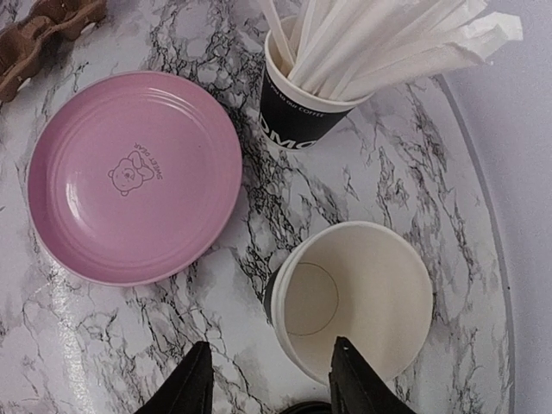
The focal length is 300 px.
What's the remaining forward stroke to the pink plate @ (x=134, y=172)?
~0.176 metres

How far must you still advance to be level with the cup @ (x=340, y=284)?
~0.121 metres

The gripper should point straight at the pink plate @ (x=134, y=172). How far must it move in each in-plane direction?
left: 0.121 metres, up: 0.005 metres

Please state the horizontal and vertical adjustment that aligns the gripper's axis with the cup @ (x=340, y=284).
right: 0.058 metres, down: 0.074 metres

